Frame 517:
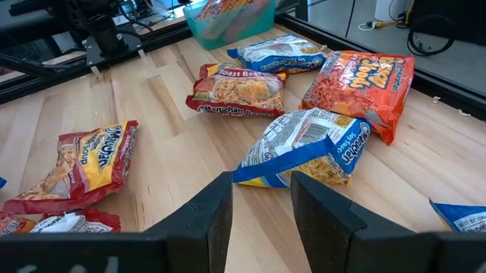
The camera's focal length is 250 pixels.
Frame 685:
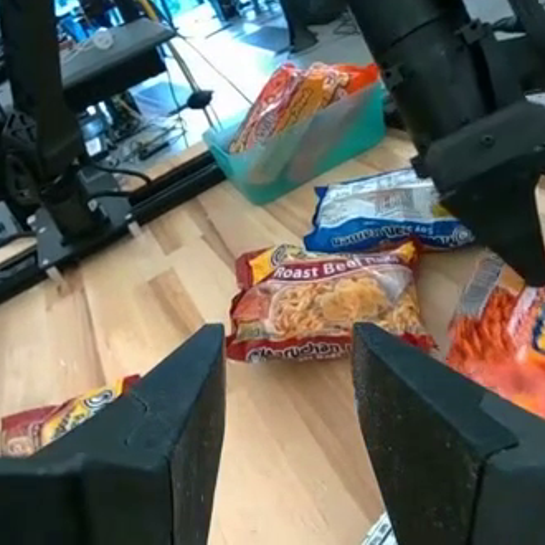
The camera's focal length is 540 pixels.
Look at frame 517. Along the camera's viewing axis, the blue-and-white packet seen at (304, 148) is 214 mm out.
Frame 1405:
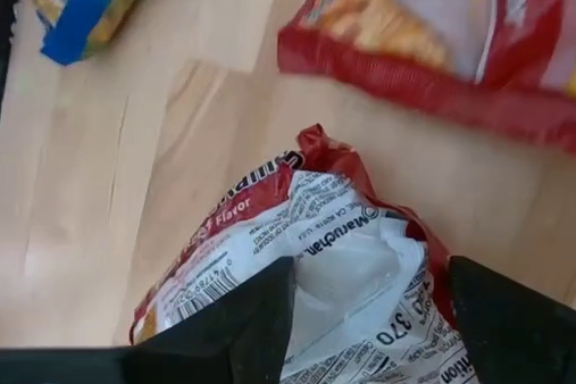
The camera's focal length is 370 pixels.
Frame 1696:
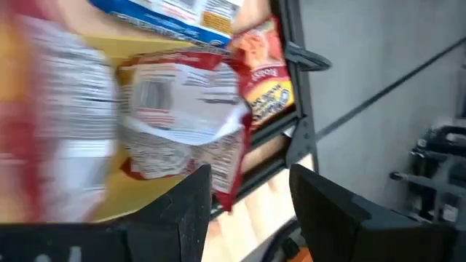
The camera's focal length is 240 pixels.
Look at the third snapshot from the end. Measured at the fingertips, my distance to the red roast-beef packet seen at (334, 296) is 232 mm.
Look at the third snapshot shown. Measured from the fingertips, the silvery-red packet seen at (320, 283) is 18 mm away.
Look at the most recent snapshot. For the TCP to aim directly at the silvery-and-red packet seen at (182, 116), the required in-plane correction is 42 mm left and 11 mm up.
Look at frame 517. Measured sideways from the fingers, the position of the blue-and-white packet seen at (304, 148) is 45 mm right.
